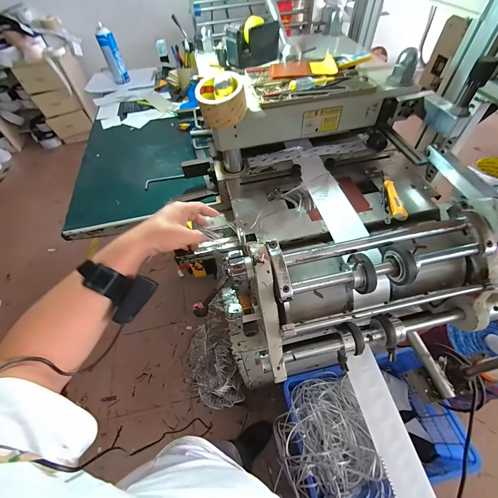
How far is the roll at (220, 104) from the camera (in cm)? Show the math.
Opposite edges: (221, 72), (220, 127)
Physical size: about 10.8 cm
Size in the image = sqrt((221 - 220)^2 + (127 - 72)^2) = 55 px
Focal length: about 250 px
Distance = focal length * physical size / size in the image = 250 * 10.8 / 55 = 49.1 cm
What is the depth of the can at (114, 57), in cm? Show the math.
Opposite edges: (98, 22), (125, 84)
Physical size: about 27.1 cm
Size in the image = sqrt((125 - 98)^2 + (84 - 22)^2) = 68 px
Distance = focal length * physical size / size in the image = 250 * 27.1 / 68 = 99.6 cm
